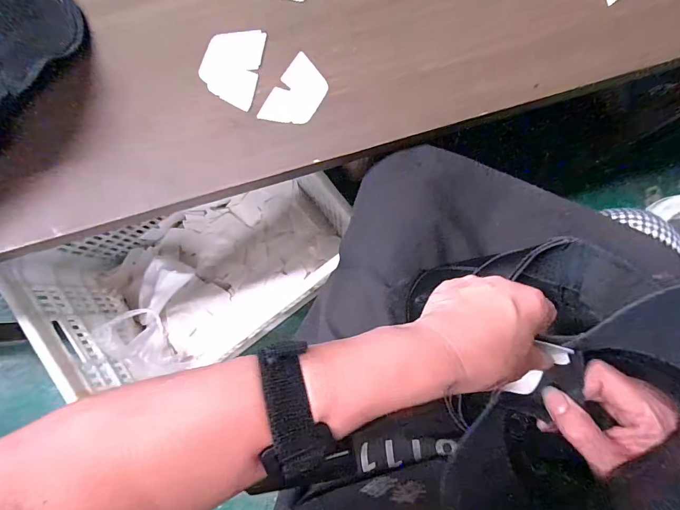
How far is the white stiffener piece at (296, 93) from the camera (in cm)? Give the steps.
Edges: (303, 52), (258, 118)
True size ≈ 8.7 cm
Apparent size = √((303 - 258)² + (118 - 52)²) = 80 px
Focal length ≈ 370 px
Depth = focal length · true size / apparent size = 370 · 8.7 / 80 = 40.2 cm
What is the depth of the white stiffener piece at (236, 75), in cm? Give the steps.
Edges: (259, 30), (238, 108)
True size ≈ 8.8 cm
Apparent size = √((259 - 238)² + (108 - 30)²) = 81 px
Depth = focal length · true size / apparent size = 370 · 8.8 / 81 = 40.2 cm
